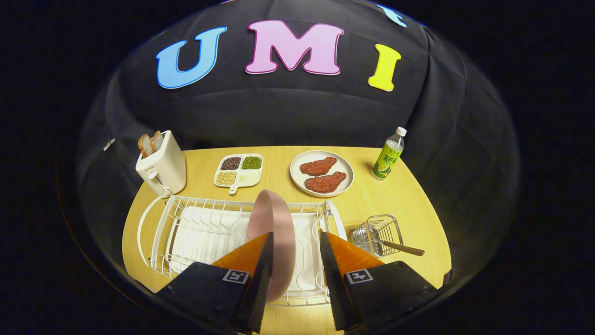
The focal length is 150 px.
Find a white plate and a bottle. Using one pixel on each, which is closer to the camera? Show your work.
White plate: at (314, 155), depth ≈ 52.2 cm
Bottle: at (393, 148), depth ≈ 37.8 cm
Depths: 37.8 < 52.2
Closer: bottle
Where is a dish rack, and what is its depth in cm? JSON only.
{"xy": [199, 233], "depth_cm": 28.9}
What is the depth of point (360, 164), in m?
0.53
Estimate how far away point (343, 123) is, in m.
0.63
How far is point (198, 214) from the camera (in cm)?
32.4
